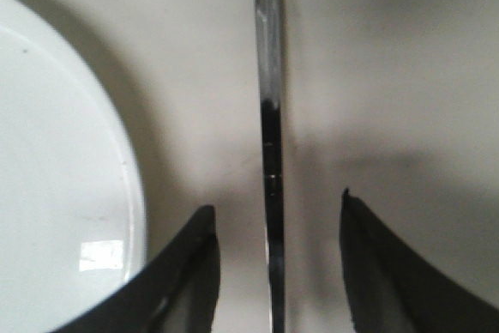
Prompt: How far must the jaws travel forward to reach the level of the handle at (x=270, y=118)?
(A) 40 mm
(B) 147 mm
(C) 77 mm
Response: (A)

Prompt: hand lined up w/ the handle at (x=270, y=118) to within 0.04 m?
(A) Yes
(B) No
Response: (A)

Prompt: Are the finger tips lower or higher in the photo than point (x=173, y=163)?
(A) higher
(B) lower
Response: (B)

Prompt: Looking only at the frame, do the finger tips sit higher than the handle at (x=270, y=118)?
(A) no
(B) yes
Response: (A)

